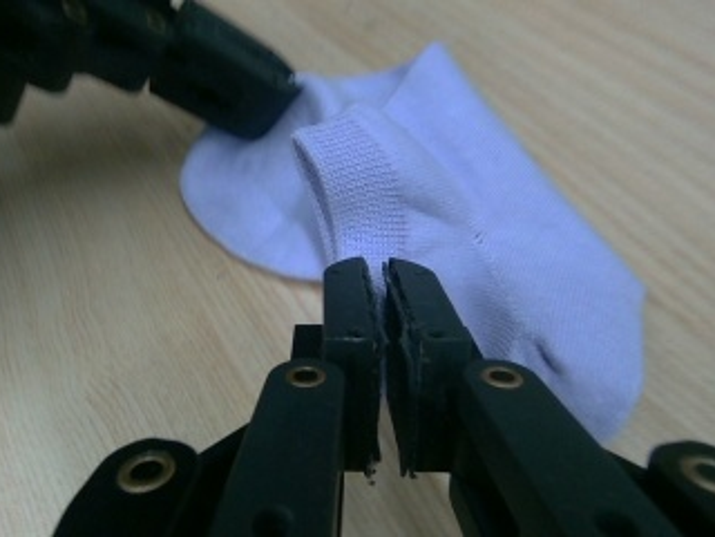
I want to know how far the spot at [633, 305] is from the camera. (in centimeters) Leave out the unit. 10.6
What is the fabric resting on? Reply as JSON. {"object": "fabric", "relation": "on", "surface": "light wood-grain surface"}
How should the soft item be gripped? Pinch a raised edge gently.
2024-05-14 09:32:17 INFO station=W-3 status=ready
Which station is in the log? W-3
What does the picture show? Black robot grippers are working on pale lavender sock fabric lying on a light wood-grain surface.
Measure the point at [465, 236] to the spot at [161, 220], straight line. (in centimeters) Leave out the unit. 10.0
